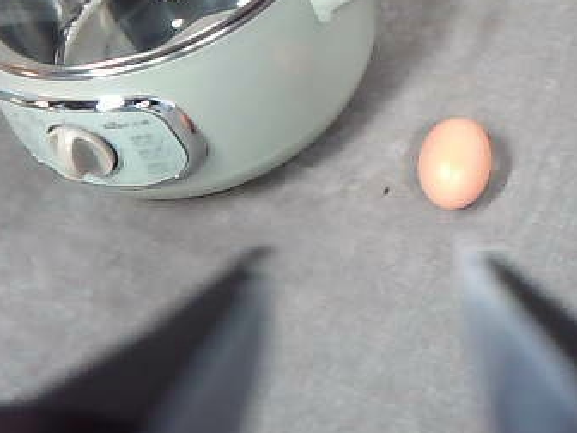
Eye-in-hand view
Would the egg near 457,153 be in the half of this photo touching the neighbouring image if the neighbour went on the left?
no
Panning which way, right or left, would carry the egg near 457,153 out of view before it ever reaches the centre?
left
